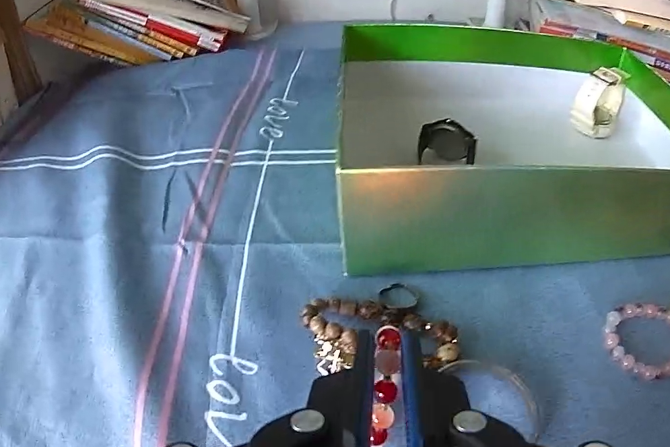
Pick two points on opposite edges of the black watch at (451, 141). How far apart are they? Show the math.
True span ≈ 4.2 cm
Endpoints: (418, 141), (477, 141)
Span in the image = 477 - 418 = 59 px
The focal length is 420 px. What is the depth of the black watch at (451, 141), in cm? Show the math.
Depth = focal length × true span / span in the image = 420 × 4.2 / 59 = 29.9 cm
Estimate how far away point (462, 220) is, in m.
0.198
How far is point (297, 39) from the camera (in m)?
0.496
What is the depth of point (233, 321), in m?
0.205
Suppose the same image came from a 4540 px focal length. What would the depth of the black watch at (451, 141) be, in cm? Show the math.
Depth = focal length × true span / span in the image = 4540 × 4.2 / 59 = 323.2 cm
